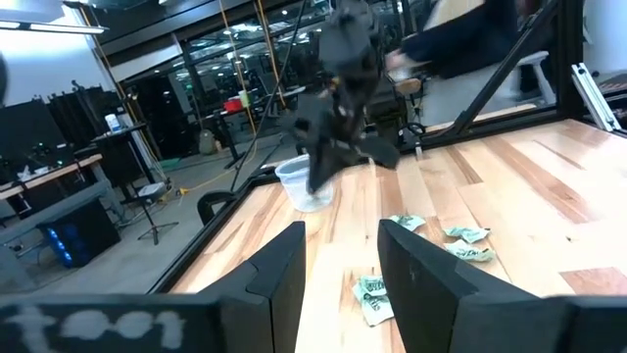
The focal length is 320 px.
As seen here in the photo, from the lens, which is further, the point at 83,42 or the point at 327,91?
the point at 83,42

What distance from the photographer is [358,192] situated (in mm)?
614

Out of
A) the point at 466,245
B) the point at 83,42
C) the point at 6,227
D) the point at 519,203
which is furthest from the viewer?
the point at 83,42

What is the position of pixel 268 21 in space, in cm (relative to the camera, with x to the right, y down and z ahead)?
(-63.7, -214.3, 426.0)

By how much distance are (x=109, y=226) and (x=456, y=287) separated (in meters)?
3.675

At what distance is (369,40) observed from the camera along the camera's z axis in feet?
1.208

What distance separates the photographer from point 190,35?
14.668 ft

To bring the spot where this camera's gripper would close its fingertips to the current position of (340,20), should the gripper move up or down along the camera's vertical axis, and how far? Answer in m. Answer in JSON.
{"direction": "up", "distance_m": 0.208}

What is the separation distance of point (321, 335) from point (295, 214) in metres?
0.304

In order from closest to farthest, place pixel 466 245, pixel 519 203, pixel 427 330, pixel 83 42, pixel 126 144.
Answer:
pixel 427 330
pixel 466 245
pixel 519 203
pixel 126 144
pixel 83 42

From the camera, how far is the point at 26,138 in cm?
286.8

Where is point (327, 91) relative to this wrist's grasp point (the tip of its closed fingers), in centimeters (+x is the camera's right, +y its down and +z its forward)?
(0.4, -12.6, 27.6)

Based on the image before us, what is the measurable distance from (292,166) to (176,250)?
7.580 feet

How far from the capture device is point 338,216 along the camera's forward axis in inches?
21.63

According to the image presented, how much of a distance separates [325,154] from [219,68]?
4.600 metres

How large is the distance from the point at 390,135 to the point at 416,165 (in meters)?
0.116

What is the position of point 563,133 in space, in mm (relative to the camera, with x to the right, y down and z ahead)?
(467, -87, 592)

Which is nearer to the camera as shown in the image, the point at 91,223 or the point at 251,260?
the point at 251,260

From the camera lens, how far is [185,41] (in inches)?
176.96

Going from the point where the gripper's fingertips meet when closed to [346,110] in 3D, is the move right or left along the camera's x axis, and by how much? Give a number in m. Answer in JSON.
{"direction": "right", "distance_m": 0.027}

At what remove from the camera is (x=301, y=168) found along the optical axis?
0.633m

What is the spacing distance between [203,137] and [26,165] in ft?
7.178

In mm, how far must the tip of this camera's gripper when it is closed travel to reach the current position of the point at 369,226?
385

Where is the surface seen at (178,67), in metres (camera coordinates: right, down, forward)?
(-1.986, -1.629, 4.560)

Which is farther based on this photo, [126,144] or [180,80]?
[180,80]

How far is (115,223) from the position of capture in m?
3.445

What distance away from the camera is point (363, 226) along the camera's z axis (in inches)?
19.30
